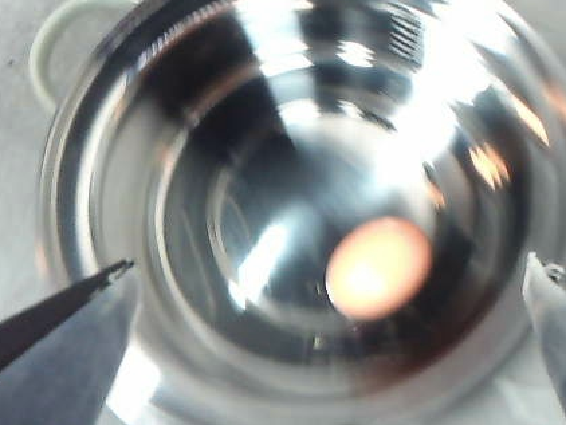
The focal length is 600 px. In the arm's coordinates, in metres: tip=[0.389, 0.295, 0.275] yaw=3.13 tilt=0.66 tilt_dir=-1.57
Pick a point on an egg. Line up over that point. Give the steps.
Egg: pixel (374, 266)
Where the gripper would land: (343, 315)
Error right in the image ≈ 0.017 m
Error up in the image ≈ 0.026 m
Image right, in the arm's axes = (cos(yaw), sin(yaw)) = (cos(3.13), sin(3.13)) = (-1.000, 0.012)
Image up, in the arm's axes = (-sin(yaw), cos(yaw)) = (-0.012, -1.000)
Move = error right × image right + error up × image up = 0.017 × (-1.000, 0.012) + 0.026 × (-0.012, -1.000) = (-0.017, -0.026) m
Goal = tip + move = (0.389, 0.295) + (-0.017, -0.026) = (0.372, 0.269) m
Distance to move = √((-0.017)² + (-0.026)²) = 0.031 m
Lined up to begin with (within 0.02 m)? 0.031 ≥ 0.02, so no
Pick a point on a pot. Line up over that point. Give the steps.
Pot: pixel (78, 148)
Where the gripper would land: (343, 315)
Error right in the image ≈ -0.119 m
Error up in the image ≈ 0.068 m
Image right, in the arm's axes = (cos(yaw), sin(yaw)) = (cos(3.13), sin(3.13)) = (-1.000, 0.012)
Image up, in the arm's axes = (-sin(yaw), cos(yaw)) = (-0.012, -1.000)
Move = error right × image right + error up × image up = -0.119 × (-1.000, 0.012) + 0.068 × (-0.012, -1.000) = (0.118, -0.069) m
Goal = tip + move = (0.389, 0.295) + (0.118, -0.069) = (0.507, 0.226) m
Distance to move = √(0.118² + (-0.069)²) = 0.137 m
Lined up to begin with (within 0.02 m)? 0.137 ≥ 0.02, so no
